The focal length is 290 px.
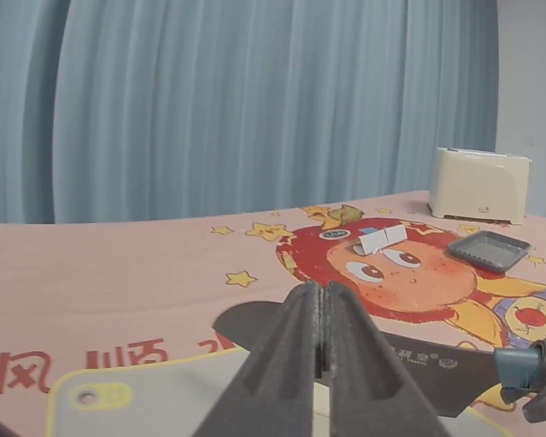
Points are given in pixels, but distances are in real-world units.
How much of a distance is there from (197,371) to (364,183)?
1.384 m

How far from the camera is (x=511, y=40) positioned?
182.4cm

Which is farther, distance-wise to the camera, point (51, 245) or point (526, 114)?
point (526, 114)

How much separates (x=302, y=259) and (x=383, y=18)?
144.0cm

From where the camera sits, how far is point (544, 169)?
6.236 feet

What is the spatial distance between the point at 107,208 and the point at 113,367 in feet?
2.704

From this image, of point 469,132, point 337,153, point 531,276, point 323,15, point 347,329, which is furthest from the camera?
point 469,132

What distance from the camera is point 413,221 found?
0.589m

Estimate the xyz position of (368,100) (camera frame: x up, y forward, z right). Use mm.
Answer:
(574, 1313, 471)

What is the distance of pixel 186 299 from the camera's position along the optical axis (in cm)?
31.6

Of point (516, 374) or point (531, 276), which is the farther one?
point (531, 276)

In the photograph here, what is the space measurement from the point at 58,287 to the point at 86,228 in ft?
0.575

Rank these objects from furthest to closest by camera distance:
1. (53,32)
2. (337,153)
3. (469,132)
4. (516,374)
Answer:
(469,132), (337,153), (53,32), (516,374)

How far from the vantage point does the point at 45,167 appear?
2.548 ft

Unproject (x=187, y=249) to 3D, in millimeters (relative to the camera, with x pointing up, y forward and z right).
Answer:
(-47, 427, -123)

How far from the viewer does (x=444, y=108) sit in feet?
5.469

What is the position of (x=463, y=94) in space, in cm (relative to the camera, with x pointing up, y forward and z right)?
(87.3, 176.4, 143.3)

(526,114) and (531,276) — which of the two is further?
(526,114)

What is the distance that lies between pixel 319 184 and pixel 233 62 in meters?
0.657

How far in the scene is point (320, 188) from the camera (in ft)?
4.386

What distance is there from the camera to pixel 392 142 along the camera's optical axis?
4.857 feet

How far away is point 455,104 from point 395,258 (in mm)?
1920

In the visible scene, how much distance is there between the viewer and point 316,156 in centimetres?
127.6
